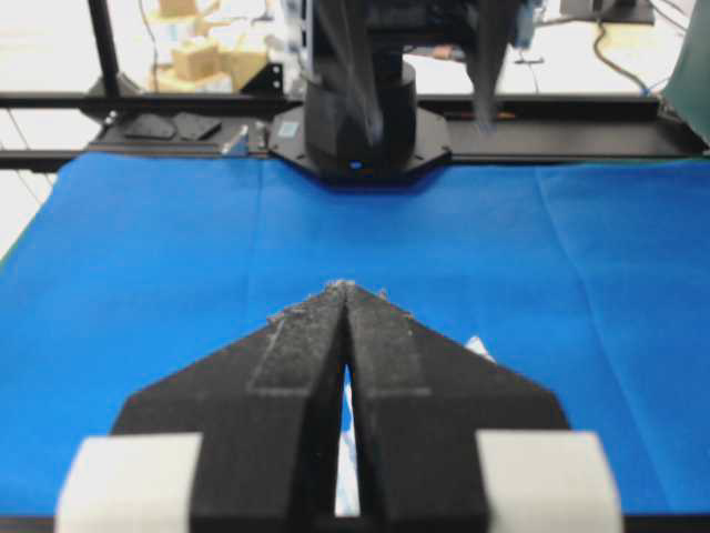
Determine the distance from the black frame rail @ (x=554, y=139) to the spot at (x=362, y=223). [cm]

30.1

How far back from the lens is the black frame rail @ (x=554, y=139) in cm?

84.2

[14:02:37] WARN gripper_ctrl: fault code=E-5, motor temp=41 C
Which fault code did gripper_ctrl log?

E-5

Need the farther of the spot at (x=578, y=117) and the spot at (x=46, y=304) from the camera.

spot at (x=578, y=117)

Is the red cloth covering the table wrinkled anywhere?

The cloth is blue, with some creases

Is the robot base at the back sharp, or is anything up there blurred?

Base fairly sharp, dark shape above it blurred

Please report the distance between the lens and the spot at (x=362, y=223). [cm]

67.8

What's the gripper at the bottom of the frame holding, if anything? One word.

Unclear

